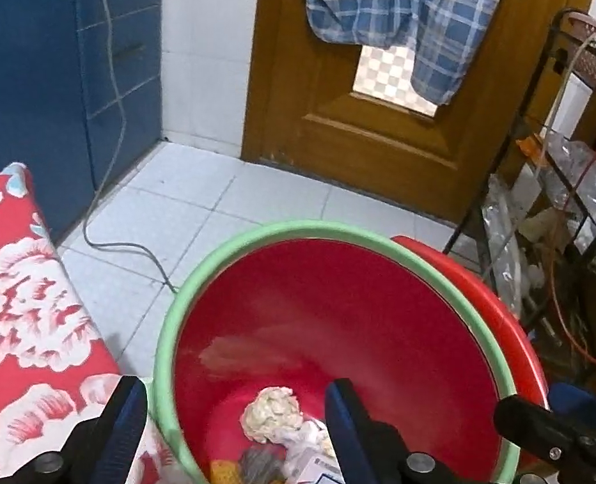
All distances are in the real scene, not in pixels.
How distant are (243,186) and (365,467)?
1180mm

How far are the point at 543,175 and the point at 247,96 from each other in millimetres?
891

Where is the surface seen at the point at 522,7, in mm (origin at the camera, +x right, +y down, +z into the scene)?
(597, -607, 761)

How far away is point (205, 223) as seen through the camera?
1072 mm

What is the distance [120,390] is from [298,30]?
1.093 m

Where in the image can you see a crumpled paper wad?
[271,409]

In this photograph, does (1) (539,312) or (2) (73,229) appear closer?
(1) (539,312)

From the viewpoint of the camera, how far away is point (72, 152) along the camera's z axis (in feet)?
2.753

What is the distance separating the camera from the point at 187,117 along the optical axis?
1.258 metres

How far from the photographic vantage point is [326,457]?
0.363 m

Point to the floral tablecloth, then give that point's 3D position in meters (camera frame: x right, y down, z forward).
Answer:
(6, 307), at (-0.172, 0.035, 0.185)

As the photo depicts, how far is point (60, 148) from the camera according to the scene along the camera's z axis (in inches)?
31.10

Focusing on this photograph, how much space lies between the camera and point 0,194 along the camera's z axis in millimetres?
253

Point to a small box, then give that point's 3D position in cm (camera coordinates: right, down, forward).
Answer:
(322,483), at (3.2, 23.8, 34.2)

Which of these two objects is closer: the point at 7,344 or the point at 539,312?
the point at 7,344

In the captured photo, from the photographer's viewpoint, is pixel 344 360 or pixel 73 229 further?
pixel 73 229

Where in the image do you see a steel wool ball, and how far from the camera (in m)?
[259,468], 0.357 m

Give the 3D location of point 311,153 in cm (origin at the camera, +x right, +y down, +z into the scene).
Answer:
(4.6, -28.6, 125.1)

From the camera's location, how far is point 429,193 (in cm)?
123.5

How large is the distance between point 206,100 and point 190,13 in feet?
0.987

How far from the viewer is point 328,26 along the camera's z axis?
37.02 inches

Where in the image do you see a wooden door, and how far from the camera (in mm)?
(328, 85), 1089 mm

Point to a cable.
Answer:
(121,245)
